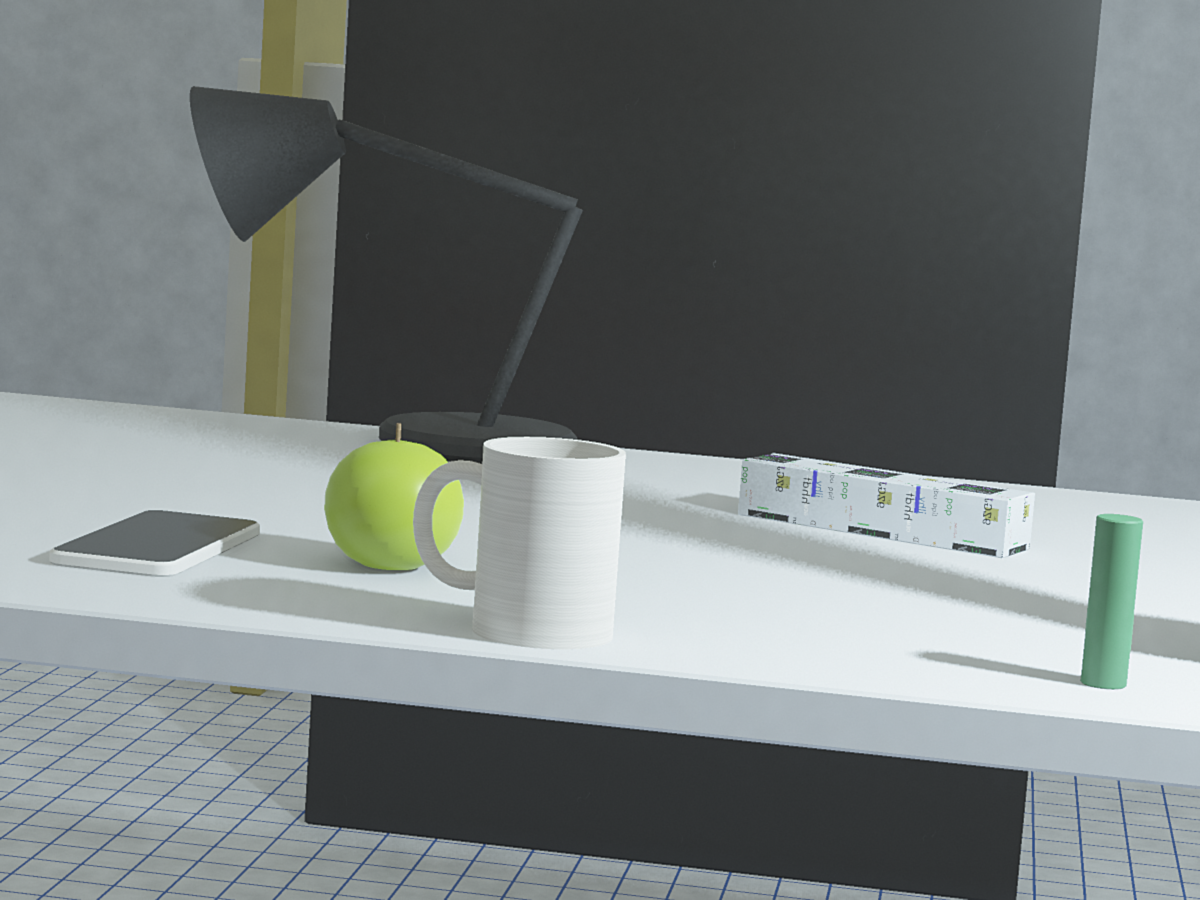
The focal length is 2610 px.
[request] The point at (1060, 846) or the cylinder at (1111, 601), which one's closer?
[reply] cylinder at (1111, 601)
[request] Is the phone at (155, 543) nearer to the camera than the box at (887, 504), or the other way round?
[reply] phone
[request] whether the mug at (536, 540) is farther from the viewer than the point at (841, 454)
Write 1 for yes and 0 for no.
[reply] 0
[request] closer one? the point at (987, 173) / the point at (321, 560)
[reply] point at (321, 560)
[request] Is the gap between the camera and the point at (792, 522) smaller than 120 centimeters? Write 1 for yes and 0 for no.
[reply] 0
